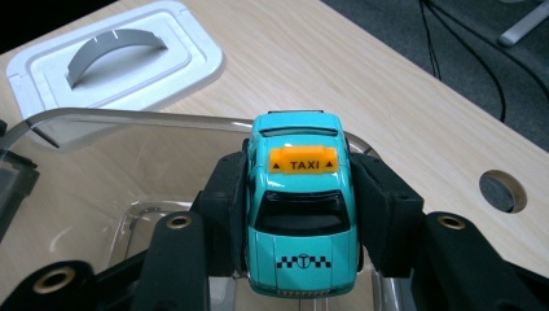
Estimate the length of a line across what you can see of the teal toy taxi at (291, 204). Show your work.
True span ≈ 3.2 cm
Edges: (246, 204), (354, 204)
Span in the image = 354 - 246 = 108 px
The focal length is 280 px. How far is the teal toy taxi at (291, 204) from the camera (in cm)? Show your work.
Distance = focal length × true span / span in the image = 280 × 3.2 / 108 = 8.3 cm
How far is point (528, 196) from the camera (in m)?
0.305
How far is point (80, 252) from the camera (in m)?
0.264
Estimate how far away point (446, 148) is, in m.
0.329
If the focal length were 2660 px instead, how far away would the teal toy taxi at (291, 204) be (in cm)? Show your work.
Distance = focal length × true span / span in the image = 2660 × 3.2 / 108 = 78.8 cm
